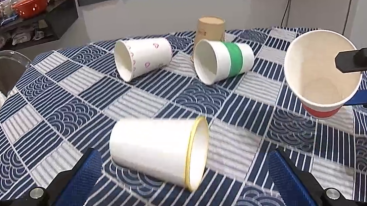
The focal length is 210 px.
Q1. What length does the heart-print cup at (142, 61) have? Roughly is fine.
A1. 108mm

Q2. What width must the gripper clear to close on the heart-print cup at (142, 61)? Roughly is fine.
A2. 62mm

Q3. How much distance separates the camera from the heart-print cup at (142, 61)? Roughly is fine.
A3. 338mm

